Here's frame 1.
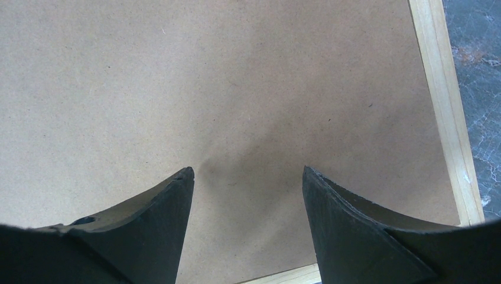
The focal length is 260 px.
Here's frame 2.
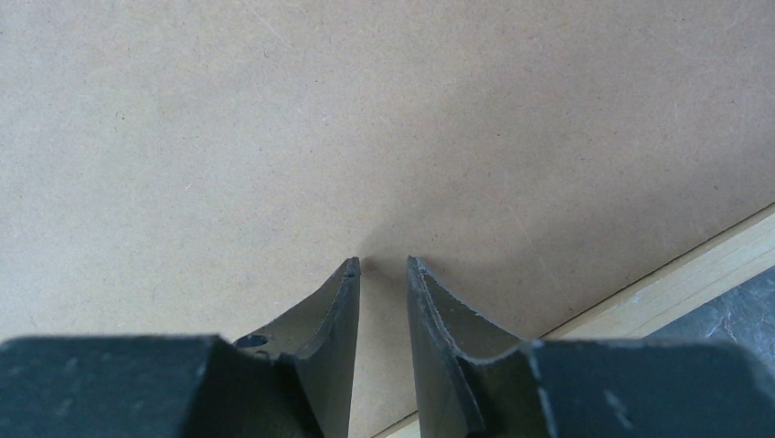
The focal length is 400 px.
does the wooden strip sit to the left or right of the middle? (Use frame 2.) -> right
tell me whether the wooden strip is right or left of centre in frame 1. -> right
